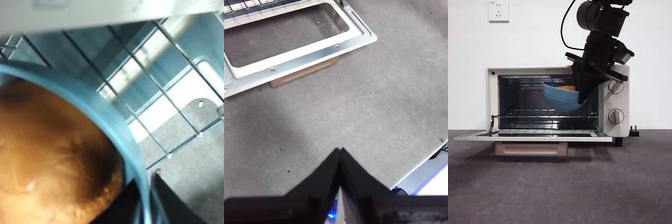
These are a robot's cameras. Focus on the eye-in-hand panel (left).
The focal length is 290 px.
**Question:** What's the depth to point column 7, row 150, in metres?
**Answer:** 0.112 metres

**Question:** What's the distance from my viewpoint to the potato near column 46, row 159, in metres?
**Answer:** 0.110 metres

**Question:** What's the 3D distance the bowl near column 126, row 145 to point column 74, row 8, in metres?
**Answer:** 0.050 metres

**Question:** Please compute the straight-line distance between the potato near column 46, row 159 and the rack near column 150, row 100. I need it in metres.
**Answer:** 0.114 metres

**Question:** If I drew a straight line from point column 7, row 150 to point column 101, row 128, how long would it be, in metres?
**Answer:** 0.038 metres

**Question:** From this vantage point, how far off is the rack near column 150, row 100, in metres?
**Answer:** 0.208 metres

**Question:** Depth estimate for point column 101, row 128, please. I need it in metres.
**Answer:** 0.099 metres

